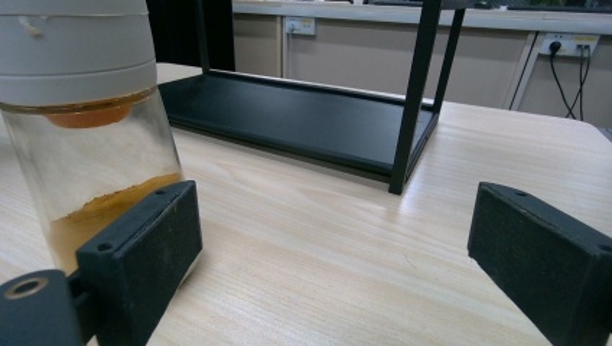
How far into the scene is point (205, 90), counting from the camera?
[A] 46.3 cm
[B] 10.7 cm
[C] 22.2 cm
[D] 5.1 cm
A
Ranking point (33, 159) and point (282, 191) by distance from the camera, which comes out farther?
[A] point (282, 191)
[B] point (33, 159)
A
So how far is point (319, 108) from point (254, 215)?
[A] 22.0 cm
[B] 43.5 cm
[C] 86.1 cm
A
